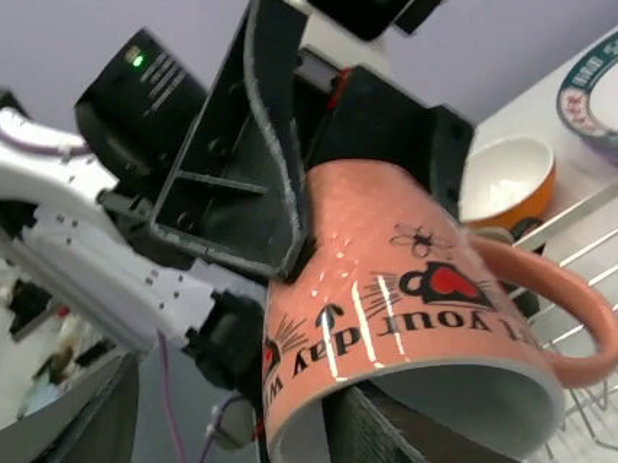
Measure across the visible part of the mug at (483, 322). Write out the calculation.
Physical span ≈ 9.1 cm
Edges: (265, 322), (617, 322)
Span in the image = 617 - 265 = 352 px
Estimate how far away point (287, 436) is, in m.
0.135
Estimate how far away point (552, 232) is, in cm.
41.3
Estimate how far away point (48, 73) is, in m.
0.719
